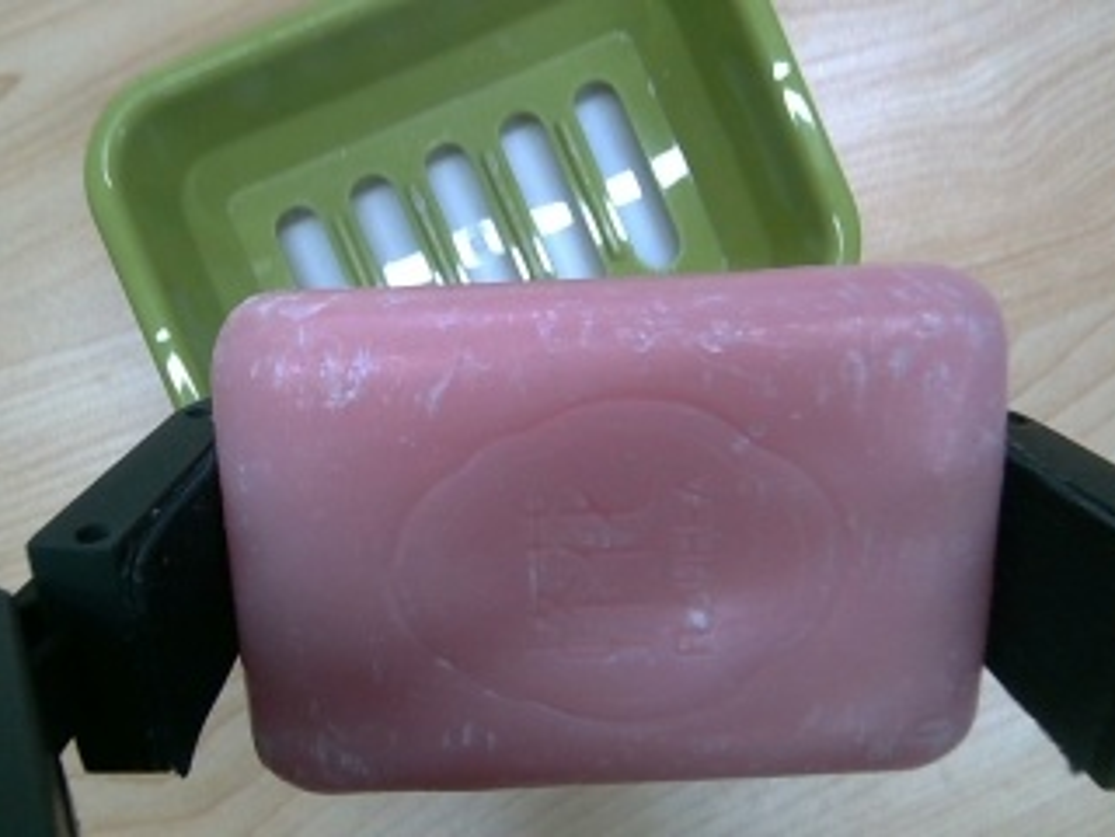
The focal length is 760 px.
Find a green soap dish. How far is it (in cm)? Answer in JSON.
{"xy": [182, 130], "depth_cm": 14.3}
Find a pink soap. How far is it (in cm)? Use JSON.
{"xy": [611, 531], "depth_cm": 7.3}
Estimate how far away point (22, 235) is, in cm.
17.1
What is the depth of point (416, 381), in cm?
7.0
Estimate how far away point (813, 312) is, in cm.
7.0
